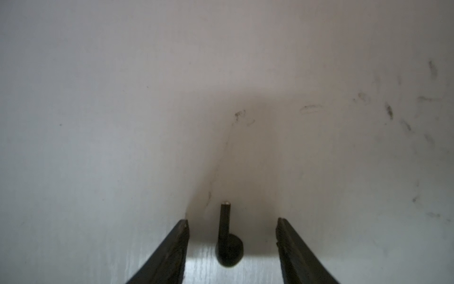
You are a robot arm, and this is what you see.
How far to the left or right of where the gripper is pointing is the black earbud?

left 0.1 centimetres

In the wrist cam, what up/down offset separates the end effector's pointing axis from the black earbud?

down 0.7 centimetres

